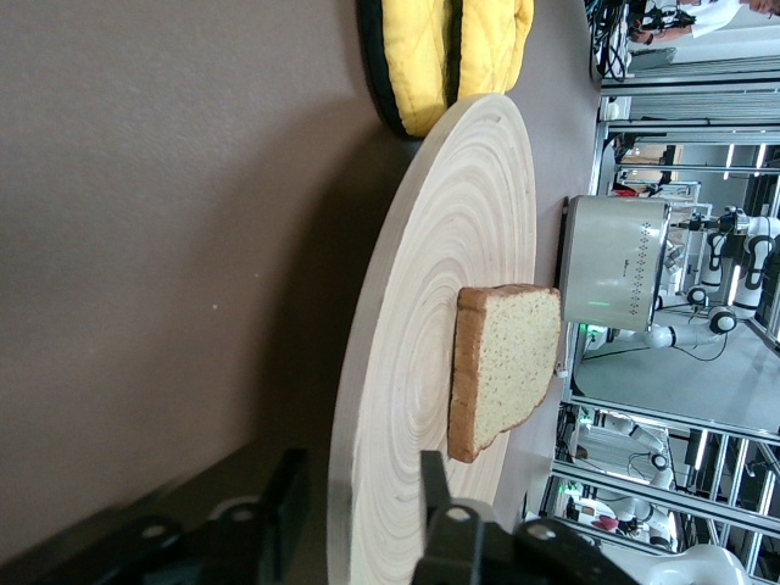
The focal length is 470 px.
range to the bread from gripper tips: 16.8 centimetres
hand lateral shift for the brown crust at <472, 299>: 5.5 centimetres right
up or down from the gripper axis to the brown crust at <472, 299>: up
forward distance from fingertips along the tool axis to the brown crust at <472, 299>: 11.3 centimetres
